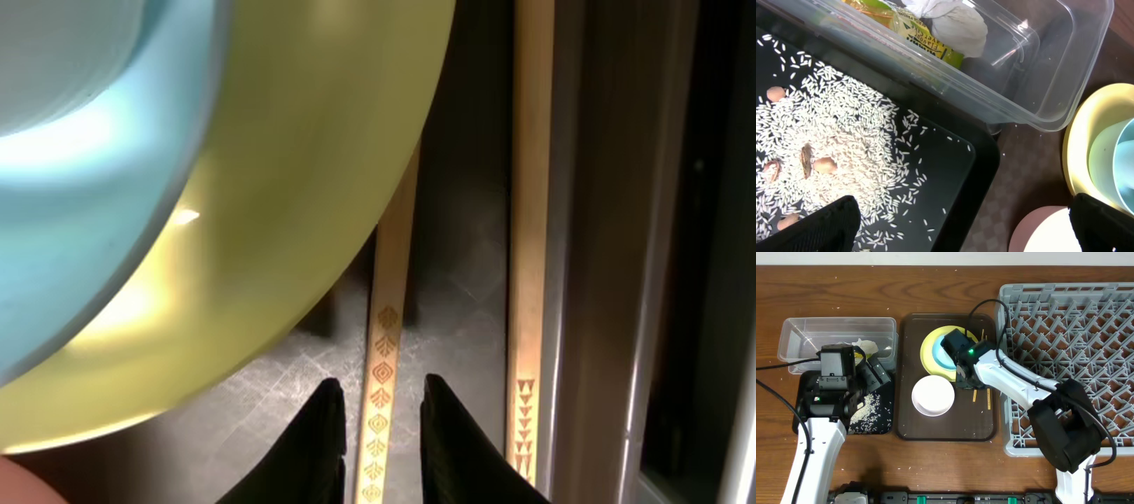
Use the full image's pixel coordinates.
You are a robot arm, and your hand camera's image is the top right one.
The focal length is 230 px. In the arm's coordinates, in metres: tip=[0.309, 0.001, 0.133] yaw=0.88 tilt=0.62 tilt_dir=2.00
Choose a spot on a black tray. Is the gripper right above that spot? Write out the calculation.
Black tray: at (978, 165)
Going straight down, the gripper lands at: (920, 172)
Error right in the picture ≈ 0.060 m
Error up in the picture ≈ 0.007 m
Picture right, in the arm's axes = (cos(yaw), sin(yaw)) = (cos(0.88), sin(0.88)) = (0.637, 0.771)
Picture up, in the arm's axes = (-sin(yaw), cos(yaw)) = (-0.771, 0.637)
Move = error right × picture right + error up × picture up = 0.060 × (0.637, 0.771) + 0.007 × (-0.771, 0.637) = (0.033, 0.051) m
New position = tip + move = (0.309, 0.001) + (0.033, 0.051) = (0.342, 0.052) m
Length of the move = √(0.033² + 0.051²) = 0.061 m
Lined up (within 0.02 m)? 0.061 ≥ 0.02, so no
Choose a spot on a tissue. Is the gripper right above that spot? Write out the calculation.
Tissue: at (961, 28)
Going straight down, the gripper lands at: (920, 172)
Error right in the picture ≈ 0.030 m
Error up in the picture ≈ 0.136 m
Picture right, in the arm's axes = (cos(yaw), sin(yaw)) = (cos(0.88), sin(0.88)) = (0.637, 0.771)
Picture up, in the arm's axes = (-sin(yaw), cos(yaw)) = (-0.771, 0.637)
Move = error right × picture right + error up × picture up = 0.030 × (0.637, 0.771) + 0.136 × (-0.771, 0.637) = (-0.086, 0.110) m
New position = tip + move = (0.309, 0.001) + (-0.086, 0.110) = (0.223, 0.111) m
Length of the move = √((-0.086)² + 0.110²) = 0.140 m
Lined up (within 0.02 m)? 0.140 ≥ 0.02, so no
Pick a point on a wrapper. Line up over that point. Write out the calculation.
Wrapper: at (921, 34)
Going straight down, the gripper lands at: (920, 172)
Error right in the picture ≈ -0.005 m
Error up in the picture ≈ 0.130 m
Picture right, in the arm's axes = (cos(yaw), sin(yaw)) = (cos(0.88), sin(0.88)) = (0.637, 0.771)
Picture up, in the arm's axes = (-sin(yaw), cos(yaw)) = (-0.771, 0.637)
Move = error right × picture right + error up × picture up = -0.005 × (0.637, 0.771) + 0.130 × (-0.771, 0.637) = (-0.103, 0.079) m
New position = tip + move = (0.309, 0.001) + (-0.103, 0.079) = (0.206, 0.080) m
Length of the move = √((-0.103)² + 0.079²) = 0.130 m
Lined up already (within 0.02 m)? 0.130 ≥ 0.02, so no
